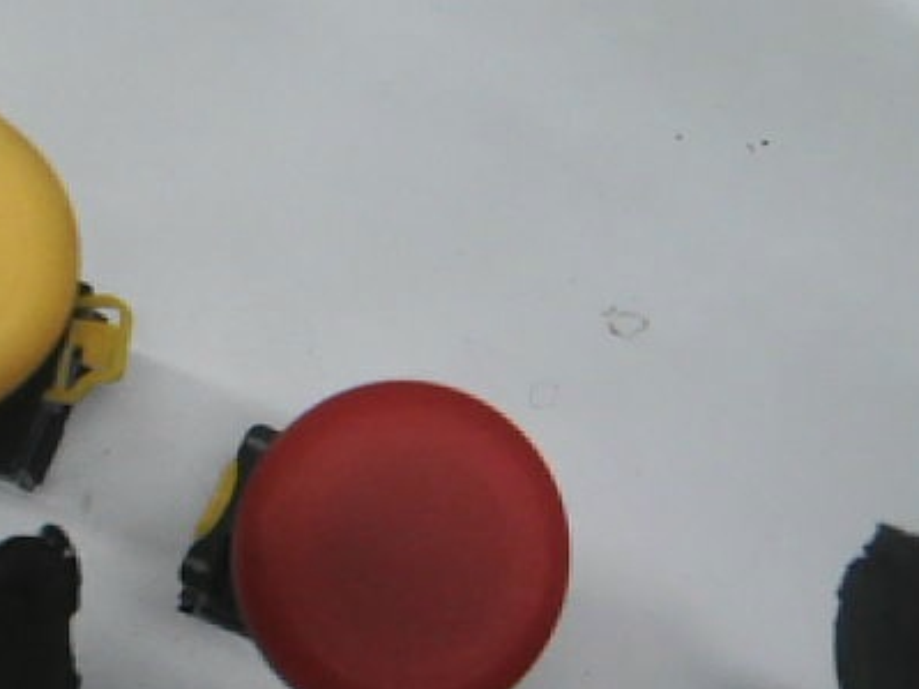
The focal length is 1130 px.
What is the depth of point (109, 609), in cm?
18.4
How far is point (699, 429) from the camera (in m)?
0.222
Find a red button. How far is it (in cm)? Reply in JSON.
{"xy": [401, 528], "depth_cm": 12.6}
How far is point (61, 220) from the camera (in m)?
0.123
